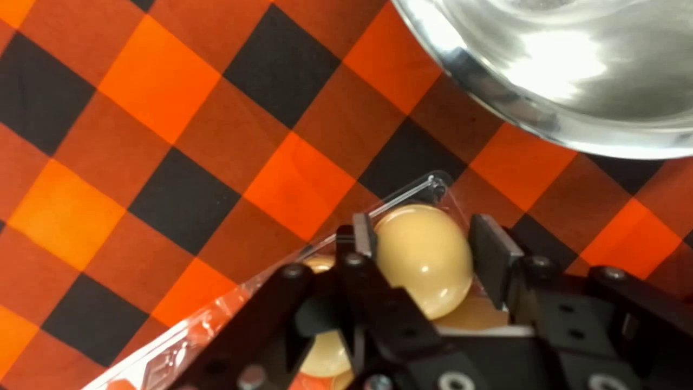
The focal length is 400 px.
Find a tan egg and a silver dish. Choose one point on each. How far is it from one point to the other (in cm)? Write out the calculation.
Tan egg: pixel (425, 243), depth ~ 15.1 cm
Silver dish: pixel (482, 89), depth ~ 11.7 cm
Difference in the image plane ~ 5.1 cm
Depth difference = 15.1 - 11.7 = 3.4 cm
Total distance = sqrt(difference in the image plane**2 + depth difference**2) = sqrt(5.1**2 + 3.4**2) = 6.1 cm
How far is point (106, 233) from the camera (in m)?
0.198
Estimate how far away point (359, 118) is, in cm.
19.3
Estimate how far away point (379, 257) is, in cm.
15.3
